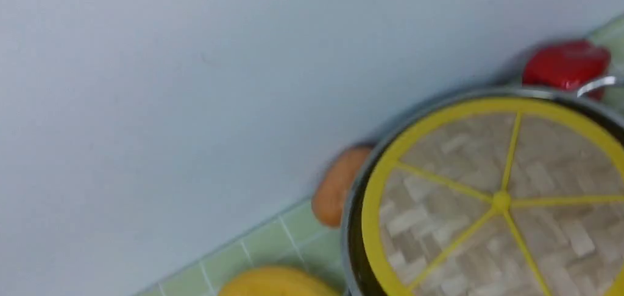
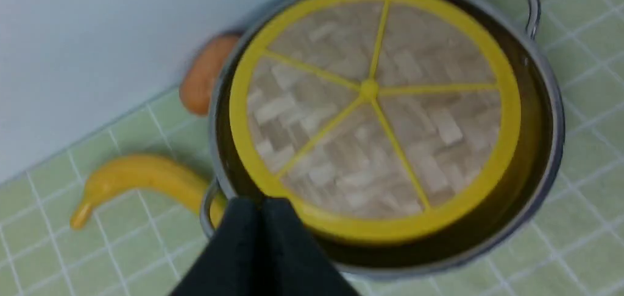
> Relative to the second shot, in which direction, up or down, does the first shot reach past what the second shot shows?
up
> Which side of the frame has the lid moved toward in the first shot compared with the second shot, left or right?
right
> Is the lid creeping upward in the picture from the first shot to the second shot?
yes
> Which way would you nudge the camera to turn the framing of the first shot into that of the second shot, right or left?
right
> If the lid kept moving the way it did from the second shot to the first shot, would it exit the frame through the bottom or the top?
the bottom
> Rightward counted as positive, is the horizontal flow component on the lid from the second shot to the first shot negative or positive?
positive
